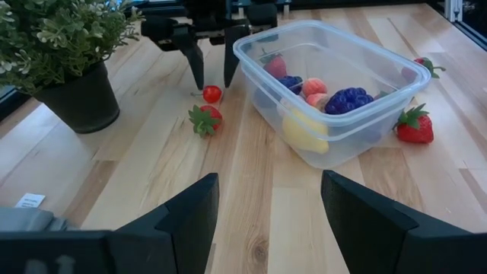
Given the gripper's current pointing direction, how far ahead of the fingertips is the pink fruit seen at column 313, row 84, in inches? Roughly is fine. 9
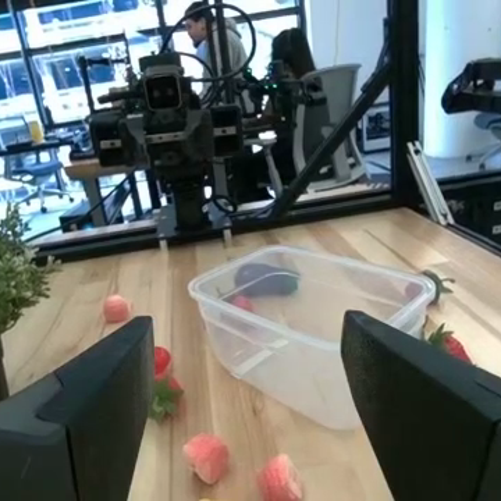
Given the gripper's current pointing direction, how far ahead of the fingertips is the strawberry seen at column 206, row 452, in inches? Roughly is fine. 5
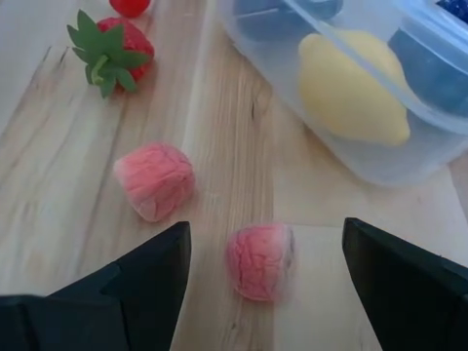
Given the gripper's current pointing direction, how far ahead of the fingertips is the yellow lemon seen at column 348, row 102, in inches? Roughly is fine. 1
